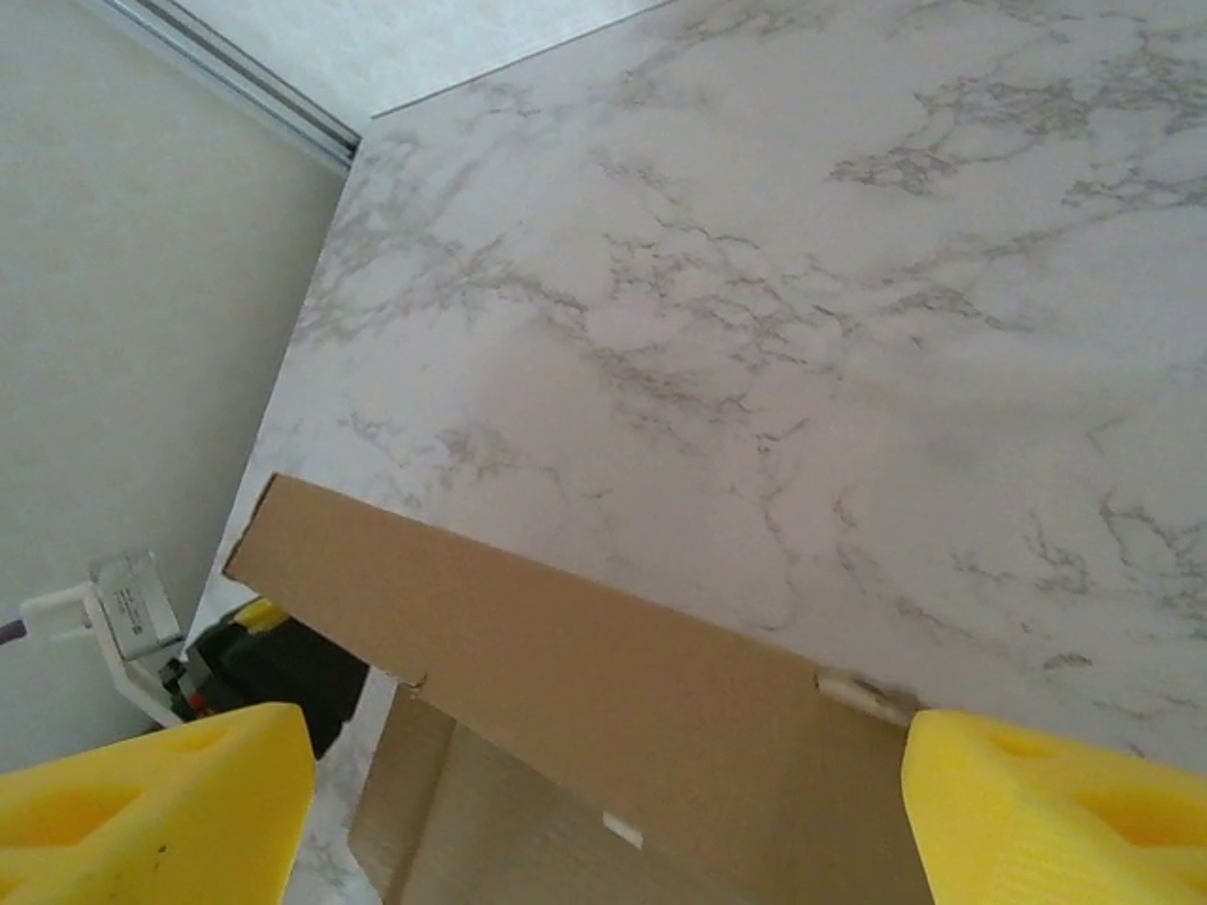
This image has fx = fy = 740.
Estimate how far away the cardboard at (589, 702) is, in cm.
18.0
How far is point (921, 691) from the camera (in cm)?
29.2
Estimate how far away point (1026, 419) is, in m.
0.297
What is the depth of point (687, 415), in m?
0.404
